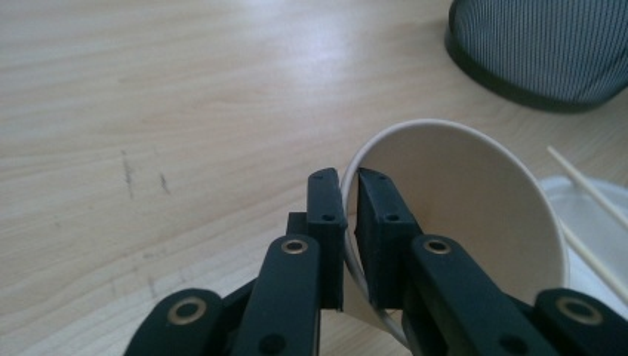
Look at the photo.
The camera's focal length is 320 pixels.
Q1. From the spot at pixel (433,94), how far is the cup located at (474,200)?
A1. 17.7 cm

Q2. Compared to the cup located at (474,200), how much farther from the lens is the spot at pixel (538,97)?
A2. 14.1 cm

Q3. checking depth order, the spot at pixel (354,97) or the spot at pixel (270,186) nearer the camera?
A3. the spot at pixel (270,186)

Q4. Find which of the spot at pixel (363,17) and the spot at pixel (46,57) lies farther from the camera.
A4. the spot at pixel (363,17)

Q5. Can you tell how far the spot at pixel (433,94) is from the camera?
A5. 31.0 cm

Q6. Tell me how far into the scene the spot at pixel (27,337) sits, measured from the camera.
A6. 16.0 cm

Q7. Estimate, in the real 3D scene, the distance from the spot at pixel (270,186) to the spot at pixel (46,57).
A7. 23.6 cm

